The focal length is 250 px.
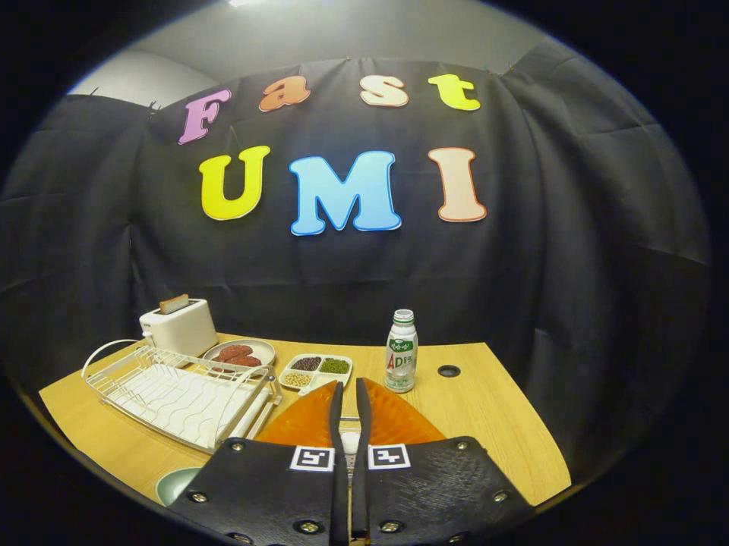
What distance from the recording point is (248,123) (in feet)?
2.333

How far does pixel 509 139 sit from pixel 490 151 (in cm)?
12.0

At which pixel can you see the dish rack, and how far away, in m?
[187,390], 0.371 m

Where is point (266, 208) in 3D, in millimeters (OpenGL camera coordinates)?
(-322, 247, -754)

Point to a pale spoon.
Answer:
(351, 441)

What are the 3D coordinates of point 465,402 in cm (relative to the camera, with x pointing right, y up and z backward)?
(20.2, -28.8, -39.7)

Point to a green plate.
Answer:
(175, 484)

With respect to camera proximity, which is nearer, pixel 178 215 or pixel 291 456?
pixel 291 456

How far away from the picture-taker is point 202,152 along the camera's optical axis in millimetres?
725

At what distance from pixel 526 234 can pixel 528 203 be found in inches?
4.91

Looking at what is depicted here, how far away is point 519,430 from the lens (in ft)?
0.901

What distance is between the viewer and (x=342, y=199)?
2.433ft

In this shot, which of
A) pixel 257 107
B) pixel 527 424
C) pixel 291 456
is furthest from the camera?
pixel 257 107

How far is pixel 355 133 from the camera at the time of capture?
2.330ft

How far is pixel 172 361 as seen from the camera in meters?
0.439

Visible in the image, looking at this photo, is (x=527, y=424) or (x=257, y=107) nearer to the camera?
(x=527, y=424)

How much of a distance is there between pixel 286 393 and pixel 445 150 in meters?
0.911

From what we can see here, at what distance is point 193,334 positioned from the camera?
1.757ft

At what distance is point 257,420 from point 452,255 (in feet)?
2.353

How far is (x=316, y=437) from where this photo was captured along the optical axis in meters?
0.074

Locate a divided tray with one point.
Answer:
(317,370)
